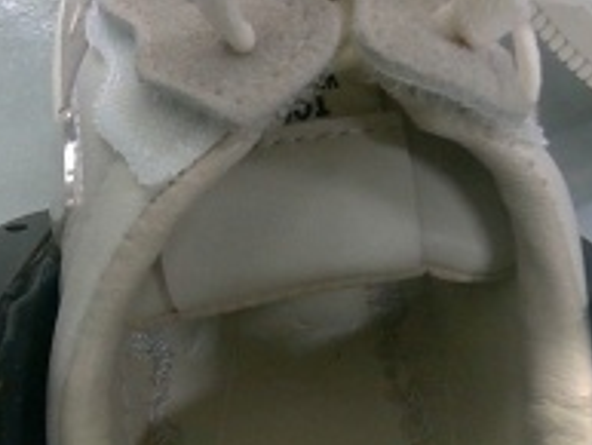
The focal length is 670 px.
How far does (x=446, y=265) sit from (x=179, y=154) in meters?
0.034

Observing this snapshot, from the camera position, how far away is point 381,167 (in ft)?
0.261

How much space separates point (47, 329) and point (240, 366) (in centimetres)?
2.9

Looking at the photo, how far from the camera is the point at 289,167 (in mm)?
79

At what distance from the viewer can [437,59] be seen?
72 millimetres

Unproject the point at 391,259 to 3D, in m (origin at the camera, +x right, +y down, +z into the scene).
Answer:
(0.011, 0.004, 0.079)

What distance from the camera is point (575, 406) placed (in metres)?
0.073

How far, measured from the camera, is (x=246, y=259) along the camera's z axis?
77 mm

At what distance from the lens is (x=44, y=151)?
0.177 m

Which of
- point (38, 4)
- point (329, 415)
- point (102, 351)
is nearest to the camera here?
point (102, 351)

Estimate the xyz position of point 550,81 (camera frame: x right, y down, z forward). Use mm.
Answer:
(79, -44, 220)

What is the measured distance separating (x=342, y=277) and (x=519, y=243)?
21 mm

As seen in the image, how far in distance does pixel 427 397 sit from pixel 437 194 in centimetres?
3.0

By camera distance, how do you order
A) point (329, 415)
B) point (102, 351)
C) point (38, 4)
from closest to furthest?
point (102, 351)
point (329, 415)
point (38, 4)

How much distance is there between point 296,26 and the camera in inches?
2.94

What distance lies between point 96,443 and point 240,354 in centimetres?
3.3

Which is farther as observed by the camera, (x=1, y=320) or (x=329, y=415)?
(x=329, y=415)

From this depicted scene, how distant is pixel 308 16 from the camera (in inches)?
2.96

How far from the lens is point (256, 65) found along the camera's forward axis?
0.072 m

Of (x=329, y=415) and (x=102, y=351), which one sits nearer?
(x=102, y=351)

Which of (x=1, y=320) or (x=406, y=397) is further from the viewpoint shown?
(x=406, y=397)

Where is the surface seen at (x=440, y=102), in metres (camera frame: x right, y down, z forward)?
(0.016, -0.013, 0.076)
